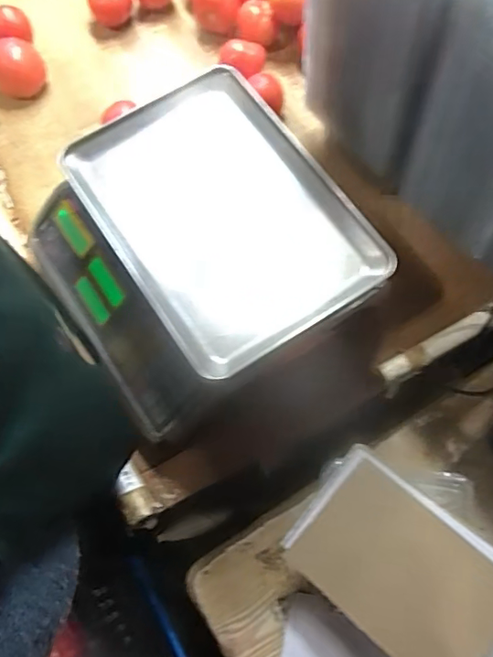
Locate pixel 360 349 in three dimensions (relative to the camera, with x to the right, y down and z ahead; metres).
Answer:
(0.139, 0.028, 0.630)

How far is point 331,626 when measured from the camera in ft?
1.906

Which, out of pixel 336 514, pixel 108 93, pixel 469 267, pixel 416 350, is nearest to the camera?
pixel 336 514

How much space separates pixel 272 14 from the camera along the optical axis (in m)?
0.793

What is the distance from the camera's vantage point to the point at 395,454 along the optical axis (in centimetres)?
65.7

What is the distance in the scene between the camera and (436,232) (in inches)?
27.95

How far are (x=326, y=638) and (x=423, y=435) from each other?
0.917ft

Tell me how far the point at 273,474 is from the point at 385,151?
778 millimetres

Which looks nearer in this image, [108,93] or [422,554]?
[422,554]

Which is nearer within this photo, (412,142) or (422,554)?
(422,554)

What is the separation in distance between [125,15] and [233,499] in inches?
38.78

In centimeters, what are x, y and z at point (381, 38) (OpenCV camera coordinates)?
(14.0, -29.8, 57.3)

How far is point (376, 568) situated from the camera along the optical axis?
0.538 m

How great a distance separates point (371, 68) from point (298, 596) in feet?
2.027

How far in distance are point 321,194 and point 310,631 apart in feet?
1.667

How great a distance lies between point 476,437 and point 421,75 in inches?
17.04

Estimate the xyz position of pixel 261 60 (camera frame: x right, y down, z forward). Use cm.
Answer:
(2.0, -37.7, 77.6)

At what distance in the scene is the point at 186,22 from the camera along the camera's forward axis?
866mm

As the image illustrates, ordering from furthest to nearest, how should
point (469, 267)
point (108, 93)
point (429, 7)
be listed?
point (108, 93)
point (469, 267)
point (429, 7)

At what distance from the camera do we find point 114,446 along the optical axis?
0.624m

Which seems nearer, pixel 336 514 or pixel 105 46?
pixel 336 514

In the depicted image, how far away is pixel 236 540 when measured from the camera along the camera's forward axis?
0.617 meters

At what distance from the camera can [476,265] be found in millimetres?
689
